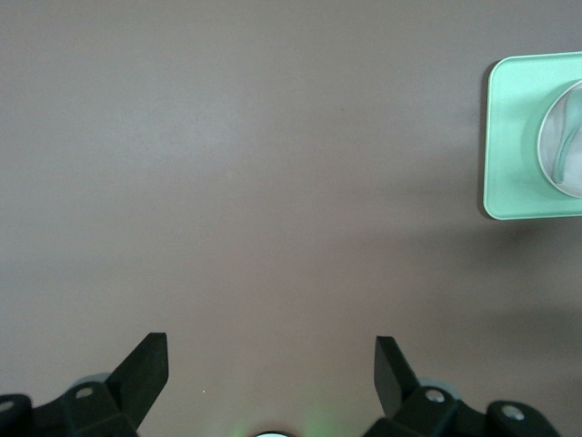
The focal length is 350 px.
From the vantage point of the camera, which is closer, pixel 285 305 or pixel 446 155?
pixel 446 155

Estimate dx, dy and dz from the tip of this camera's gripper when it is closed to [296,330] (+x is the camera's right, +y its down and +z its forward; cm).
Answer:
(1.4, 14.2, 50.1)

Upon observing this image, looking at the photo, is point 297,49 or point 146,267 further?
point 146,267

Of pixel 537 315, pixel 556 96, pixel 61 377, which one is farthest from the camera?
pixel 61 377

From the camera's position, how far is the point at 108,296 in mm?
662

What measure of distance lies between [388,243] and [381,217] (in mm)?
50

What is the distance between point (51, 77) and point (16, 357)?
53.6 centimetres

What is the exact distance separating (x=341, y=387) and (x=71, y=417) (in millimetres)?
665

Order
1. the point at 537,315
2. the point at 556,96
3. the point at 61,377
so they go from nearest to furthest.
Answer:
1. the point at 556,96
2. the point at 537,315
3. the point at 61,377

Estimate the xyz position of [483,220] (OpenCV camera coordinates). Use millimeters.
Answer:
(335, -3, 620)

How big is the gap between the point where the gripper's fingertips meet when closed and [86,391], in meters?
0.079

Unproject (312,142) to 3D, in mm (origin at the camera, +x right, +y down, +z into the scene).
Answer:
(32, -136, 601)

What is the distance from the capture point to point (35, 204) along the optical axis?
2.074 ft

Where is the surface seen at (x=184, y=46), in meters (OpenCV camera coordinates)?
(-0.181, -0.289, 0.578)

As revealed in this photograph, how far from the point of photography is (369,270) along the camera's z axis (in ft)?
2.102

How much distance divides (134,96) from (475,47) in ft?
1.873

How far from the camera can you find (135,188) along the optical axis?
62.3 centimetres

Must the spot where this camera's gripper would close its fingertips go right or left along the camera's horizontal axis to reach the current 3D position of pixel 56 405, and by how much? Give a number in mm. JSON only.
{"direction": "left", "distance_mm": 61}

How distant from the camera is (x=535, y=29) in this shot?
56.2 centimetres

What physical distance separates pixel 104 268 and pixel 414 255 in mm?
571

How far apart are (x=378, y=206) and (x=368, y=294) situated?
164mm

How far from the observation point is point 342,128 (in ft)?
1.957

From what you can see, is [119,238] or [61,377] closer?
[119,238]

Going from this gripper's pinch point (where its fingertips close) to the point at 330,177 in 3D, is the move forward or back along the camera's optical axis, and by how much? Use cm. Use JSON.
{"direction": "forward", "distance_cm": 44.8}

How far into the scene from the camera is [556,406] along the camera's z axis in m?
0.681

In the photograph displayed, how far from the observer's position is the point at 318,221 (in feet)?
2.055

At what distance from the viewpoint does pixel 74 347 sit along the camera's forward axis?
2.240 feet
